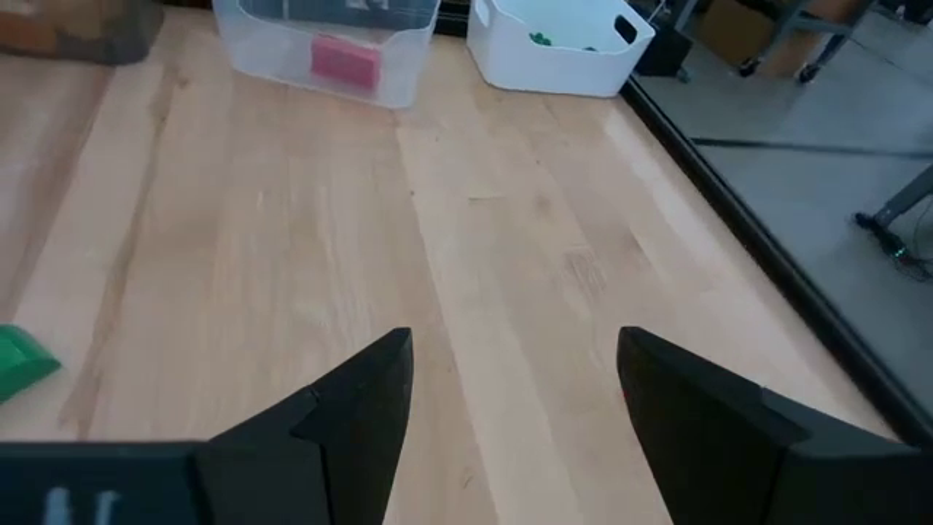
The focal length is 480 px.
(1) After a quarter turn clockwise of the image, which of the red block at (x=347, y=63) or the green block at (x=26, y=363) lies closer to the left edge?
Solution: the green block
(2) To touch the red block at (x=347, y=63), would the camera have to travel farther than the green block at (x=26, y=363) is from it?
Solution: yes
(3) Which sits closer to the frame's left border: the red block at (x=347, y=63) or the green block at (x=26, y=363)?
Solution: the green block
(4) If a divider is placed between the green block at (x=26, y=363) and the red block at (x=347, y=63), on which side of it in the image does the red block at (x=347, y=63) end up, right or left?
Solution: right
